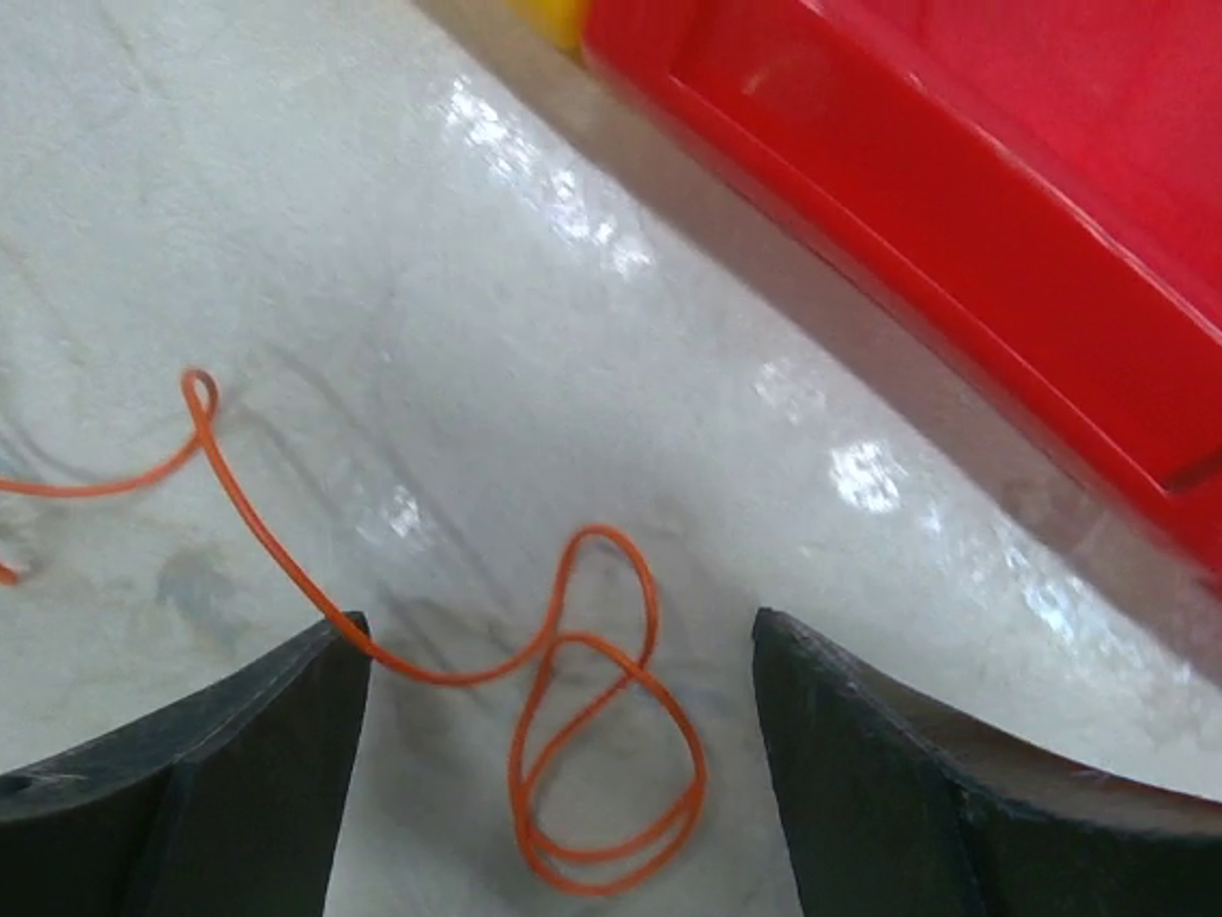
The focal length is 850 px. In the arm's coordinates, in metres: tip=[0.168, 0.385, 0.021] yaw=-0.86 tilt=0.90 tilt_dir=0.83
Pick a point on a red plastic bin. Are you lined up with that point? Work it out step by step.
Red plastic bin: at (1014, 166)
Spot straight below the gripper: (565, 627)
Gap right in the picture ≈ 0.062 m
Gap up in the picture ≈ 0.061 m
Picture right, in the arm's axes = (cos(yaw), sin(yaw)) = (cos(-0.86), sin(-0.86)) = (0.652, -0.758)
Picture up, in the arm's axes = (-sin(yaw), cos(yaw)) = (0.758, 0.652)
Move = gap right * picture right + gap up * picture up = 0.062 * (0.652, -0.758) + 0.061 * (0.758, 0.652) = (0.087, -0.007) m
Target = tip + move = (0.168, 0.385) + (0.087, -0.007) = (0.255, 0.378) m
Length of the move = sqrt(0.087^2 + (-0.007)^2) = 0.087 m
Lined up (within 0.02 m)? 0.087 >= 0.02, so no
